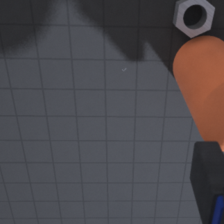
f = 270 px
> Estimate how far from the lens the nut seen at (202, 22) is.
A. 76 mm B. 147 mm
B
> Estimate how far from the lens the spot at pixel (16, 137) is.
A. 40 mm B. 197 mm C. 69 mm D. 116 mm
B
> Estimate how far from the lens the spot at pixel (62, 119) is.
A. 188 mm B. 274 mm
A
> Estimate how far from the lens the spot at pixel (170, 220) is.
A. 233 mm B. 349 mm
A
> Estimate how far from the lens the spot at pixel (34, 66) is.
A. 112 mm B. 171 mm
B
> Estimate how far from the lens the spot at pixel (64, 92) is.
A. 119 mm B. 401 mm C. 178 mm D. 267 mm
C
